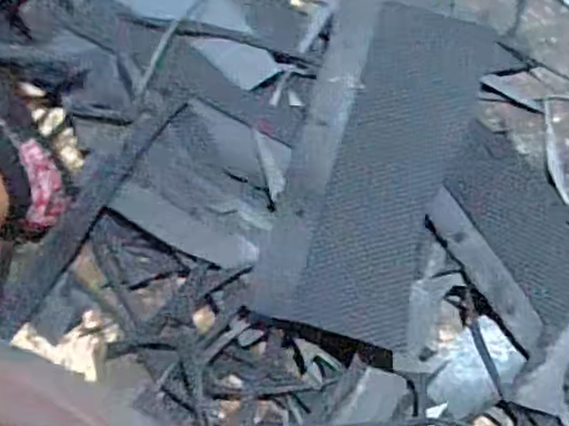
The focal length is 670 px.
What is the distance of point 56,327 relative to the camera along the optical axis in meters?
0.577

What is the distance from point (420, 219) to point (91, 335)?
289mm

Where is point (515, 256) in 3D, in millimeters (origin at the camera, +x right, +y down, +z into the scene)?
(191, 36, 533)

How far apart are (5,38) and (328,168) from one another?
31.1 centimetres

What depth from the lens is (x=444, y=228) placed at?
0.538m

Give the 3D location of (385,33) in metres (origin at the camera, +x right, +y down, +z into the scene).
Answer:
(0.087, -0.155, 0.569)

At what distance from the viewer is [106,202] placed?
0.582 m

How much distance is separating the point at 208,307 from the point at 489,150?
27.1 centimetres

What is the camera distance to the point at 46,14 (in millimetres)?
628

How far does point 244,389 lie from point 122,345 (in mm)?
110

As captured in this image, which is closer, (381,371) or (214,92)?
(381,371)

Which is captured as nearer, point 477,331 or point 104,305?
point 477,331

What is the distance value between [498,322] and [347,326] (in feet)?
0.408

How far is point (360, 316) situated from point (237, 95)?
217 mm

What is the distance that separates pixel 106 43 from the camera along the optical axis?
61.7cm

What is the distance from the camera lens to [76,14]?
0.628 m

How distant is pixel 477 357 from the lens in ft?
1.704

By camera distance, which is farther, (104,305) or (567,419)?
(104,305)

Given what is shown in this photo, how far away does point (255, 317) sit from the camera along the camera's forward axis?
1.776 feet

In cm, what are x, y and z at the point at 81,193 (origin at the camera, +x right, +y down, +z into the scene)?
(-16.9, -1.6, 59.0)

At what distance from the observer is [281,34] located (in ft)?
1.988
